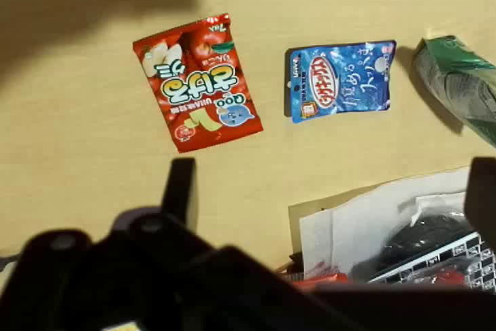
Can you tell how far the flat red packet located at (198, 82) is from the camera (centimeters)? 52.5 centimeters
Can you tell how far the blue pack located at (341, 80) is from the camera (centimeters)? 55.0 centimeters
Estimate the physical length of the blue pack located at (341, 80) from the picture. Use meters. 0.116 meters
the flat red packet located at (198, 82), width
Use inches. 3.8 inches
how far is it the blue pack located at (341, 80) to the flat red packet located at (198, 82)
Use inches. 6.2 inches
